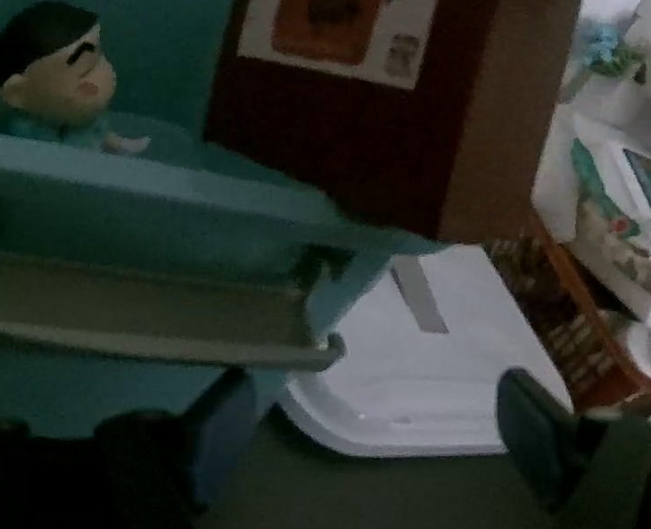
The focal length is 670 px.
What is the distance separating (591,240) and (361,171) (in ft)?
1.148

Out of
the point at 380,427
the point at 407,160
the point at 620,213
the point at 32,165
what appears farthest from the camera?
the point at 620,213

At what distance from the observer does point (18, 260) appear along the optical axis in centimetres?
14.7

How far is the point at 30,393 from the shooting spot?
0.206m

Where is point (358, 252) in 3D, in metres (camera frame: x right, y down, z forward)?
(0.009, -0.003, 0.184)

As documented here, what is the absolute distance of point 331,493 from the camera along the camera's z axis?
0.931 ft

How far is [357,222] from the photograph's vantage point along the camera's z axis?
0.540 ft

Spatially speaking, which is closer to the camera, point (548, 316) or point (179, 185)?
point (179, 185)

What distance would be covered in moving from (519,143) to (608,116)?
0.435 m

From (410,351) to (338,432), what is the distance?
0.071 metres

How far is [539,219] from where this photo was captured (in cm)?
48.0

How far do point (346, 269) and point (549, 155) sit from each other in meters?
0.371

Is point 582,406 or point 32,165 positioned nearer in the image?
point 32,165

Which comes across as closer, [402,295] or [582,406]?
[402,295]

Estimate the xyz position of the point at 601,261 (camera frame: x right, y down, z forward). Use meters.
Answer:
(0.196, 0.000, 0.441)

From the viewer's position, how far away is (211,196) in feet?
0.486

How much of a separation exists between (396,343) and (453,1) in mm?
231

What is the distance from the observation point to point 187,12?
0.371 metres

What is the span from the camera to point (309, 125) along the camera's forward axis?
172mm

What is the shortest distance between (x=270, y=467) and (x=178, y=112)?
0.240 m

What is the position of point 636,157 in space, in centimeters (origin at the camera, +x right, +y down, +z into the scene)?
(24.9, -8.4, 48.2)

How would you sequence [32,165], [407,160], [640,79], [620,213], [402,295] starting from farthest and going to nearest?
[640,79], [620,213], [402,295], [407,160], [32,165]

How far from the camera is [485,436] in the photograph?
13.16 inches
